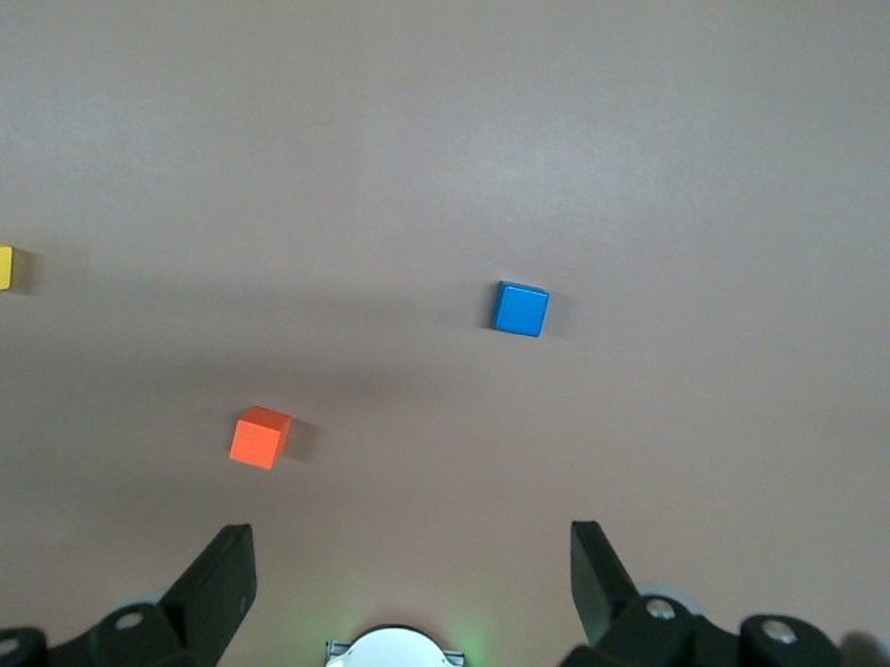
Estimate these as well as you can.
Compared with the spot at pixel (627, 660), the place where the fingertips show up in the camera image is higher.
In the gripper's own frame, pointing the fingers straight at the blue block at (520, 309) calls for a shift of 0.093 meters to the right and 0.039 meters up.
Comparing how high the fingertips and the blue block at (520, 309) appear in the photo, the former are lower.
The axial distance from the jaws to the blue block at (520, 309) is 0.426 meters.
